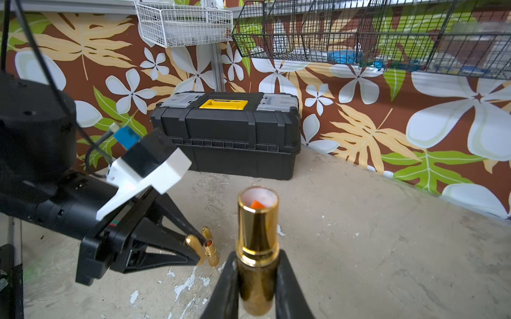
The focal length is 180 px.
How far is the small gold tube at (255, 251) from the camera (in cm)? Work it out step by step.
True size ≈ 1.8 cm
Opposite edges: (236, 251), (278, 251)
Apparent size = 278 - 236 = 42 px
Distance from the camera = focal length × true size / apparent size = 180 × 1.8 / 42 = 7.7 cm
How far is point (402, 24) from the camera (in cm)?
39.2
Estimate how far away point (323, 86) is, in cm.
56.3
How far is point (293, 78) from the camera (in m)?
0.618
